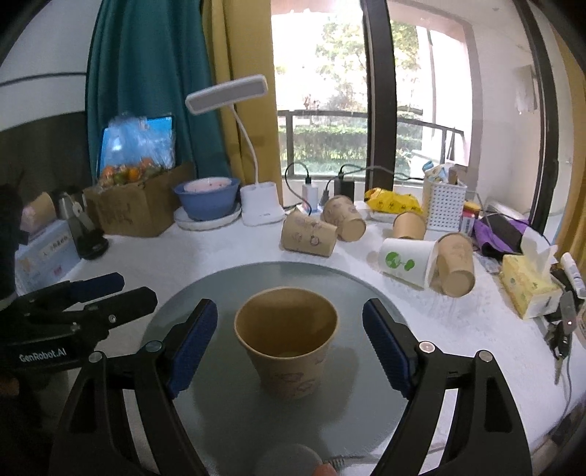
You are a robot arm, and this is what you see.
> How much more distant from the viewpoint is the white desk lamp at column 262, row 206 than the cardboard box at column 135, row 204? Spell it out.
Thirteen centimetres
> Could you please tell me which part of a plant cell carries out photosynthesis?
The chloroplast
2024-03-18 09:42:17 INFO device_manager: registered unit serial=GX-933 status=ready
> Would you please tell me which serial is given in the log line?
The serial in the log line is GX-933.
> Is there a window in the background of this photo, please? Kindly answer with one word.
Yes
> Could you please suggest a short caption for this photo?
Robot gripper facing a cluttered table
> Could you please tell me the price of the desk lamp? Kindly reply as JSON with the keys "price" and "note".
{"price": null, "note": "The photo does not show what the lamp cost, so I can't tell."}
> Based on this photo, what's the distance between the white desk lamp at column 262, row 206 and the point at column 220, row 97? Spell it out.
Twenty-eight centimetres
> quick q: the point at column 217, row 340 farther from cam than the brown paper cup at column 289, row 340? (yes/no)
Yes
